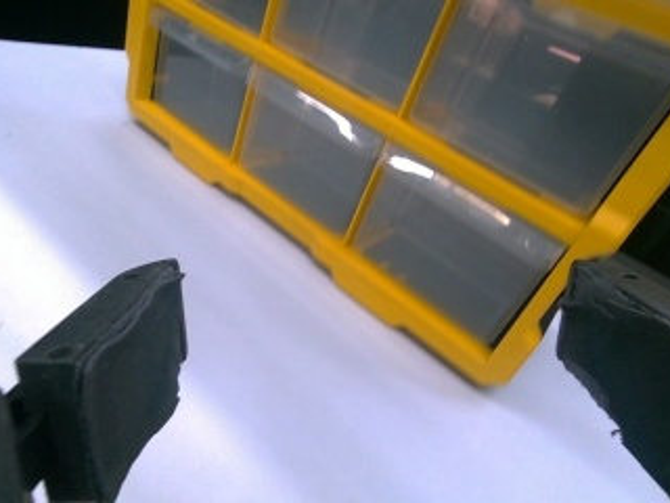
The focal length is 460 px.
What's the distance to the organizer at column 394, row 158 from the camera position? 27.4cm
What's the distance to the point at column 350, row 361 from the camera position? 26.6cm
What's the distance to the point at column 279, row 254 from the camera position? 32.8cm
What's the distance to the point at column 283, row 439 from the camera position? 21.0cm
What's the distance to the point at column 369, row 309 from the camera position? 30.8cm
What's the distance to the point at column 578, row 244 from the camera position? 22.5cm
For the log: distance between the point at column 417, row 147 and the organizer at column 394, row 158? 1.6cm
Depth to the point at column 417, row 147, please. 26.5cm
